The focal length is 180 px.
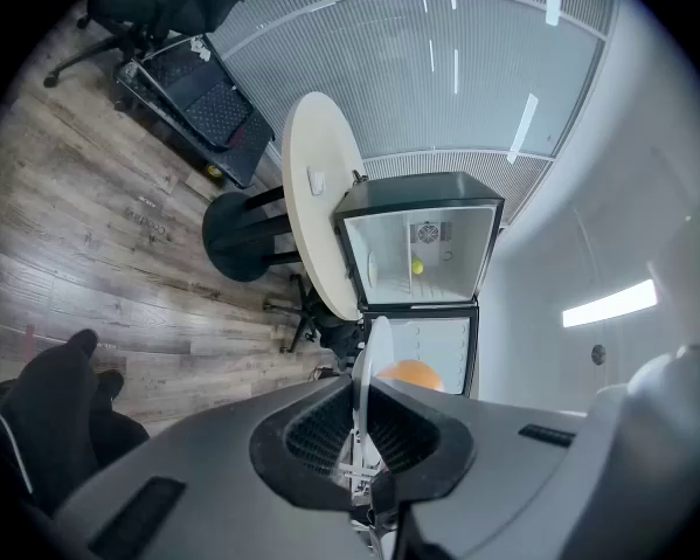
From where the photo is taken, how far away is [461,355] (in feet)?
1.865

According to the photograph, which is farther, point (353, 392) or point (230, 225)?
point (230, 225)

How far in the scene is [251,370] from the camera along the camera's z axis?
36.78 inches

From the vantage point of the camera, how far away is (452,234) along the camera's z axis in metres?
0.628

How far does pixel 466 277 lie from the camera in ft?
1.951

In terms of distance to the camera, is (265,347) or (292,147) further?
(265,347)

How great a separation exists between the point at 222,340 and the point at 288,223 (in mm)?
712

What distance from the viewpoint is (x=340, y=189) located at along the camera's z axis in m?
0.583

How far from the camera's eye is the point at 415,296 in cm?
65.6

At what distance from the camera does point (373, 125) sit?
104.7cm

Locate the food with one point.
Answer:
(408,373)

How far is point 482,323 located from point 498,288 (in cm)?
66.3

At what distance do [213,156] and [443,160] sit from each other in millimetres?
1521

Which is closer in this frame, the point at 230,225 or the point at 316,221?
the point at 316,221

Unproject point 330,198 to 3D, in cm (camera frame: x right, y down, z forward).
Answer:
(-5.9, -24.3, 49.7)

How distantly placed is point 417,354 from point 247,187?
45.69 inches

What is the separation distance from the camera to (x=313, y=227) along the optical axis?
402mm

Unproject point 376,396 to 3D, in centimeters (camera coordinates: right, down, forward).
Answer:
(1.5, 6.6, 8.7)
